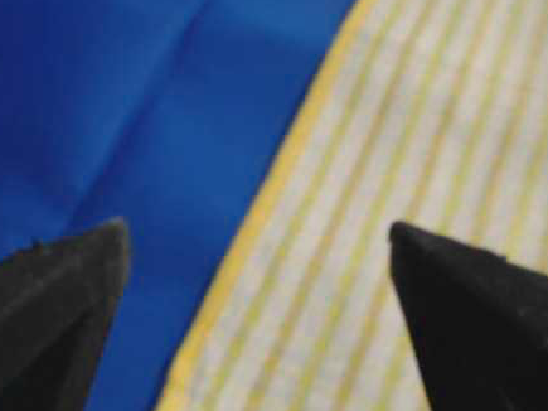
real distance the surface at (x=468, y=227) to the surface at (x=272, y=192) ... 0.078 meters
depth of the surface at (x=306, y=78) ... 0.357 meters
the surface at (x=49, y=283) depth estimate ... 0.109 meters
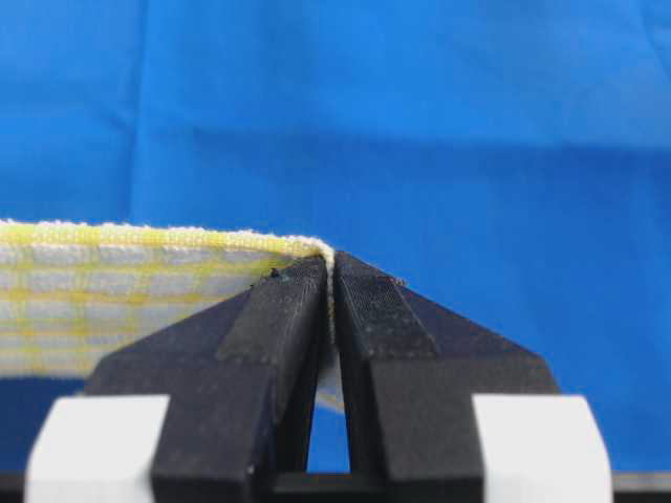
real distance the surface at (x=538, y=144) to the surface at (x=463, y=236) ... 0.067 meters
depth of the surface at (x=539, y=250) ... 0.280 meters
the surface at (x=561, y=301) depth estimate ... 0.271 meters
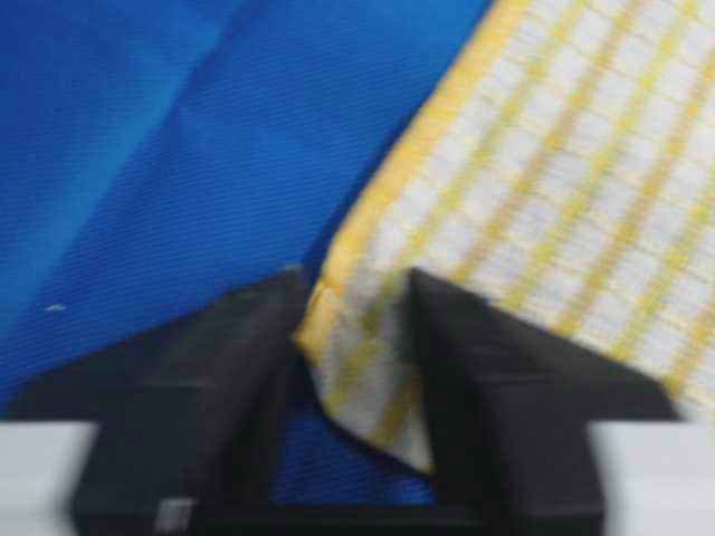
real distance the surface at (x=356, y=274) to the surface at (x=420, y=452) ... 0.043 meters
depth of the surface at (x=175, y=262) ... 0.148 meters
the surface at (x=420, y=452) depth estimate ... 0.148 meters
